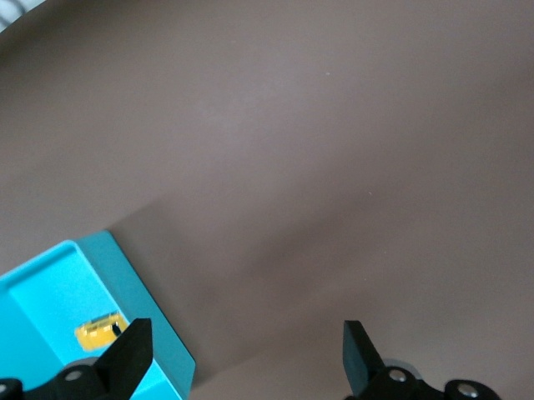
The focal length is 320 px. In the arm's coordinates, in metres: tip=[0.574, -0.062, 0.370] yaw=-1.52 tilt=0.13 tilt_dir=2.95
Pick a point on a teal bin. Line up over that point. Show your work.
Teal bin: at (163, 342)
Going straight down, the gripper lands at: (269, 196)
Offset right in the image ≈ -0.164 m
Offset up in the image ≈ -0.210 m
Image right, in the arm's axes = (cos(yaw), sin(yaw)) = (cos(-1.52), sin(-1.52)) = (0.051, -0.999)
Image up, in the arm's axes = (-sin(yaw), cos(yaw)) = (0.999, 0.051)
Move = offset right * image right + offset up * image up = -0.164 * (0.051, -0.999) + (-0.210) * (0.999, 0.051) = (-0.218, 0.153) m
New position = tip + move = (0.574, -0.062) + (-0.218, 0.153) = (0.356, 0.091) m
Length of the move = sqrt((-0.218)^2 + 0.153^2) = 0.266 m
Lined up before the move (within 0.02 m)? 0.266 >= 0.02, so no
